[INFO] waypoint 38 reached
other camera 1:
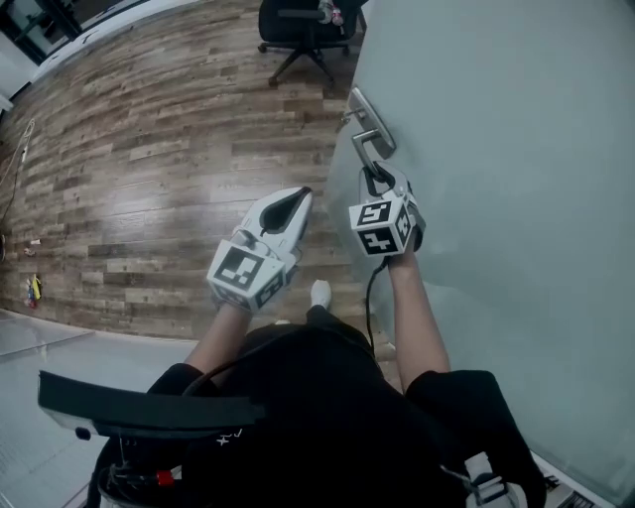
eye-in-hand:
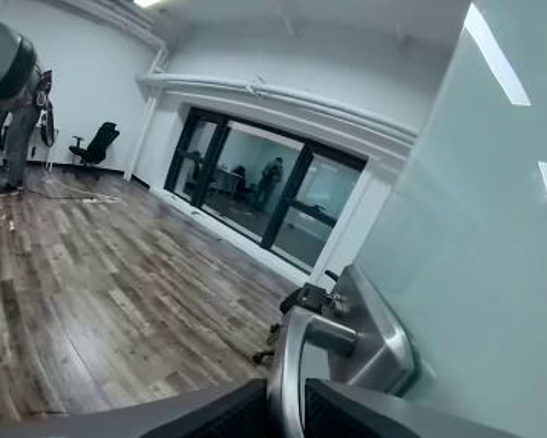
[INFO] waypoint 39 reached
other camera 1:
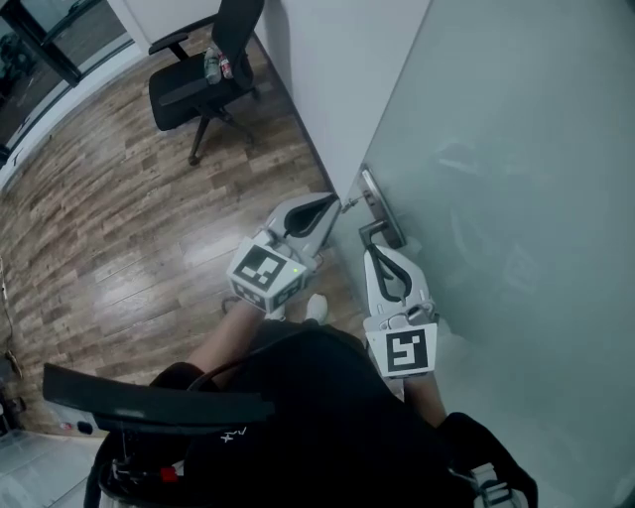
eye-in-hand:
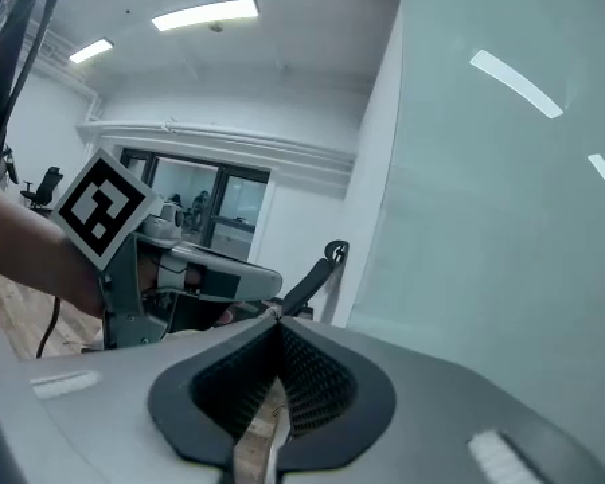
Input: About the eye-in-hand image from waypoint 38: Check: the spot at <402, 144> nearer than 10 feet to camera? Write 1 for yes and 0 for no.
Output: 1
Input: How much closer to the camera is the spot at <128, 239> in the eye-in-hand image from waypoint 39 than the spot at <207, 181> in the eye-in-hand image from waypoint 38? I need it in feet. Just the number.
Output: 10.0
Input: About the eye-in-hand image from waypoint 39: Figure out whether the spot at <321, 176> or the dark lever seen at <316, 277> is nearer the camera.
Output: dark lever seen at <316, 277>
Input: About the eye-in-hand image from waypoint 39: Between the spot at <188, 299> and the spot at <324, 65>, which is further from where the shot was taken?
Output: spot at <324, 65>
